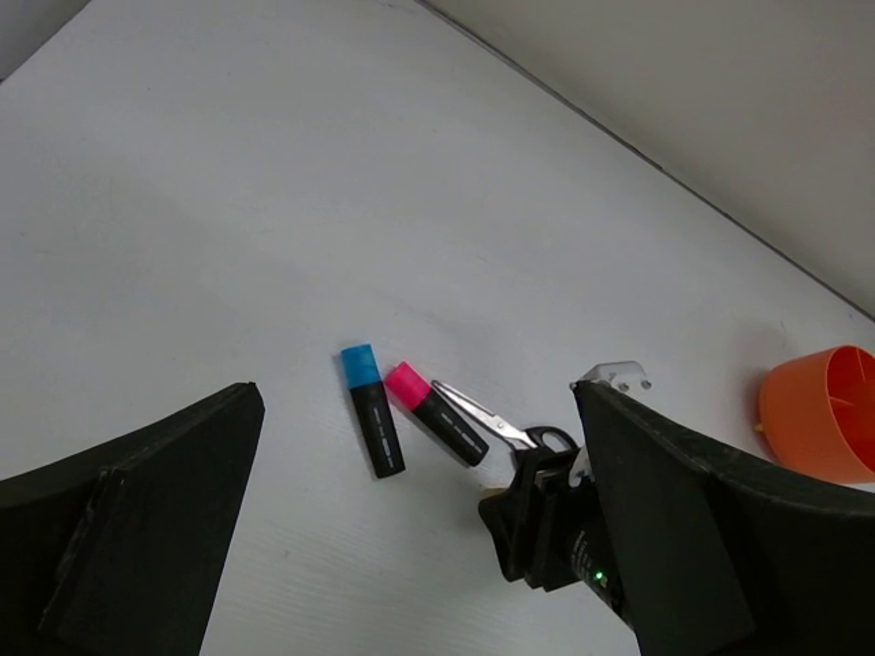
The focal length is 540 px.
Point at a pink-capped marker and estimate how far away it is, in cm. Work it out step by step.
Position in the image: (405, 383)
Edge pixels: (393, 371), (480, 459)
Span in the image = √((480 − 393)² + (459 − 371)²) = 124 px
True span ≈ 10.3 cm
Distance from the camera = focal length × true span ÷ span in the image = 540 × 10.3 ÷ 124 = 44.9 cm
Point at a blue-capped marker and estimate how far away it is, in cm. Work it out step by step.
Position in the image: (360, 362)
Edge pixels: (353, 347), (392, 474)
Span in the image = √((392 − 353)² + (474 − 347)²) = 133 px
True span ≈ 10.3 cm
Distance from the camera = focal length × true span ÷ span in the image = 540 × 10.3 ÷ 133 = 41.8 cm
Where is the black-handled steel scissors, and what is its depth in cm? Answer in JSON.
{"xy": [529, 436], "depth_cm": 48.0}
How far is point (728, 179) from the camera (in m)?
0.718
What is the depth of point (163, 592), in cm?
9.8
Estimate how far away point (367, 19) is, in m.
0.561
